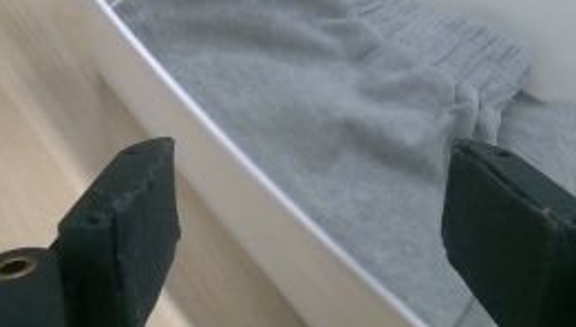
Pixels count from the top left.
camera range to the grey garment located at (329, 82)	26.3cm
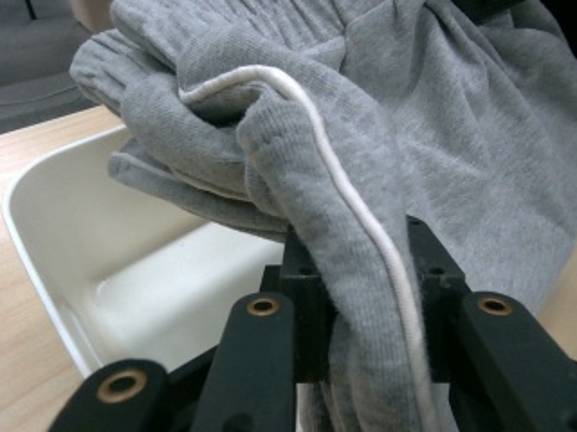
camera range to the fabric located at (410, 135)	14.2cm
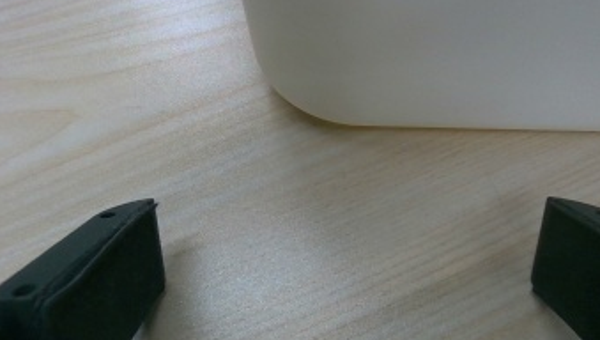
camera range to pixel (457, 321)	11.5cm
